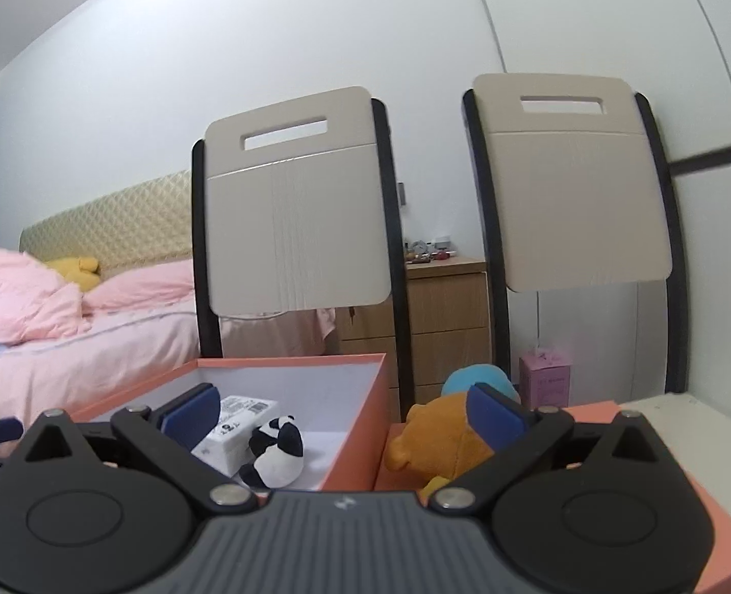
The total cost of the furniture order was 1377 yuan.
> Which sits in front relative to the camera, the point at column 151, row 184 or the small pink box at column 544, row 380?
the small pink box at column 544, row 380
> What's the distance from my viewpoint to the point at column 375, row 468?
13.4 inches
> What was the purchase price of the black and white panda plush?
The price cannot be determined from the photo.
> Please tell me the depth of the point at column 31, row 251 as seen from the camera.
59.4 inches
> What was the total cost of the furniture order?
1377 yuan.
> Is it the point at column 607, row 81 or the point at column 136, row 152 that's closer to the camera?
the point at column 607, row 81
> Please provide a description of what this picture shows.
The picture shows a bedroom seen past a dark gripper, with two beige-backed chairs, a white-lined orange box holding a panda plush and a small white box, other plush toys beside it, a bed with pink bedding, and a wooden drawer unit.
